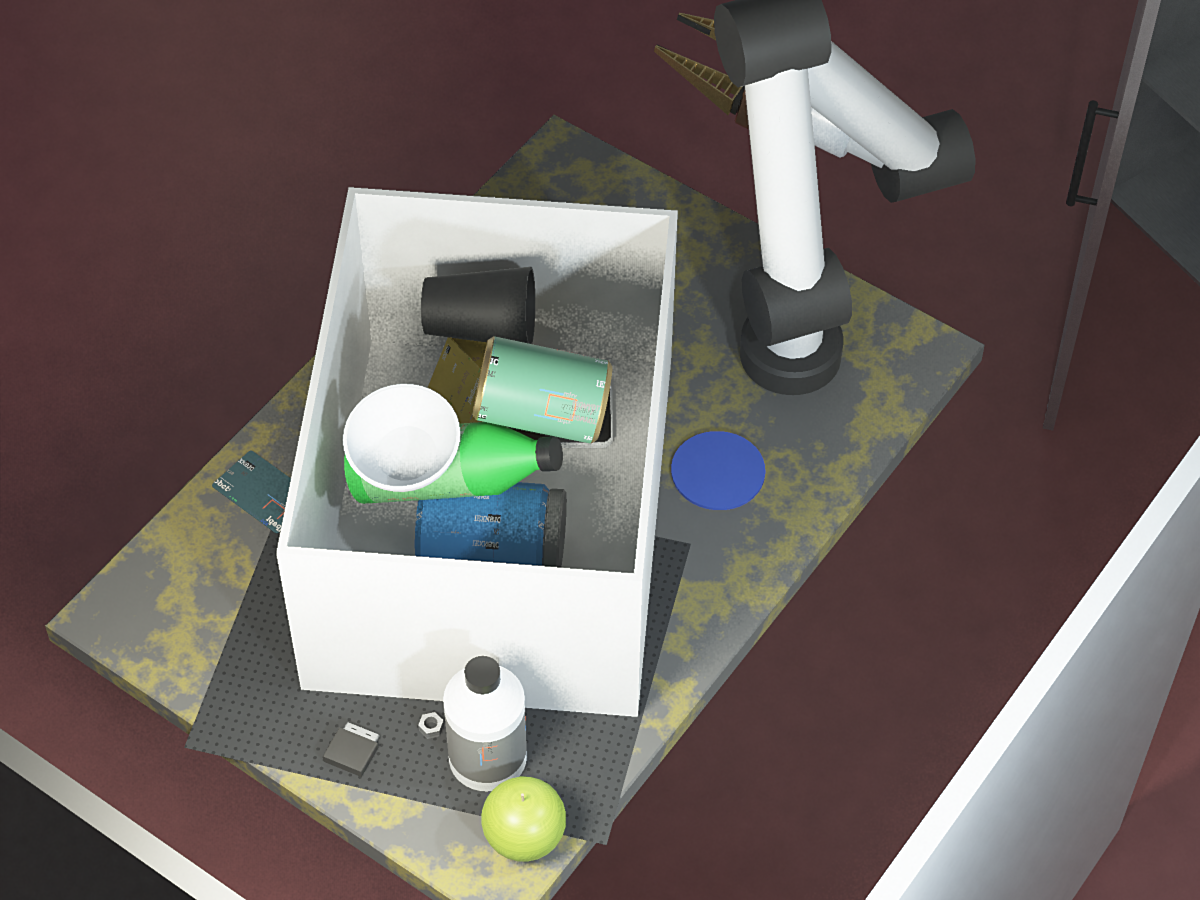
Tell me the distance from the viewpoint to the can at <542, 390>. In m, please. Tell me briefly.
Around 2.18 metres.
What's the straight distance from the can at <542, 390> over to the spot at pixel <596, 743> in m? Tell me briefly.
Somewhere around 0.32 metres.
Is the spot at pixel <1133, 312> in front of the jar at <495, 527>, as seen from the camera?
no
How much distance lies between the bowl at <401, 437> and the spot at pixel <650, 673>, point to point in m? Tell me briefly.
They're about 0.31 metres apart.
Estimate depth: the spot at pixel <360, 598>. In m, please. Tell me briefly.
2.14 metres or so.
